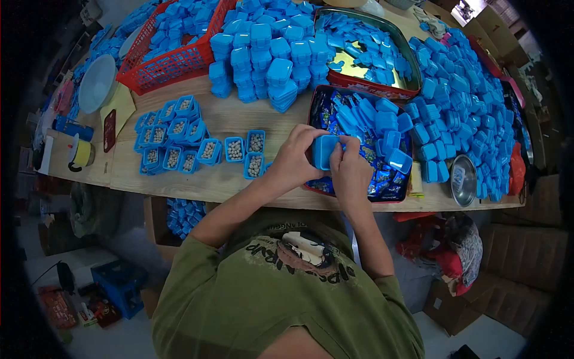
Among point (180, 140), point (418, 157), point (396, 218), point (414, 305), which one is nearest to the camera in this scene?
point (180, 140)

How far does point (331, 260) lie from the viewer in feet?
0.89

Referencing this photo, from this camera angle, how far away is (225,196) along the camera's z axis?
42.6 centimetres

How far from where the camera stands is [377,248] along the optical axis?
12.35 inches

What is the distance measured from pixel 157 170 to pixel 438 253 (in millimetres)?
1236

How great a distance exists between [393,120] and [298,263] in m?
0.34

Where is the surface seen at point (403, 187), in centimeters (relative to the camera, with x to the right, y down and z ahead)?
(25.9, 0.6, 37.8)

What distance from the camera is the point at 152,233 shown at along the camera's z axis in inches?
34.74

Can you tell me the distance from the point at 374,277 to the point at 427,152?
34.8 cm

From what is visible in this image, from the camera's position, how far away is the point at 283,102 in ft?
1.26

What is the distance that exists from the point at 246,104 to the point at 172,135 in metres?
0.20

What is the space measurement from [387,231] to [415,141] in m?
0.94

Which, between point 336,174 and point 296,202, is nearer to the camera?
point 336,174

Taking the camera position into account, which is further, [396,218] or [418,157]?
[396,218]

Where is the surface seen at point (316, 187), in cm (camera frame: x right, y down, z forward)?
(5.1, 0.6, 40.4)

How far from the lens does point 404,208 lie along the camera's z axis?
1.393 feet

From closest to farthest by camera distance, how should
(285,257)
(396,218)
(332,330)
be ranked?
(332,330)
(285,257)
(396,218)

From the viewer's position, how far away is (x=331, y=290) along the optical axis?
0.22 m

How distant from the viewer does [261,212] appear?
0.43 m

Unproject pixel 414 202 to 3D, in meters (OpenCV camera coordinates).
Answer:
(0.337, 0.051, 0.429)

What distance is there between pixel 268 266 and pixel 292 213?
0.18m

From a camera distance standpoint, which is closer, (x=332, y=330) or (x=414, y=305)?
(x=332, y=330)

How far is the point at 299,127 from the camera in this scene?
29.8 cm
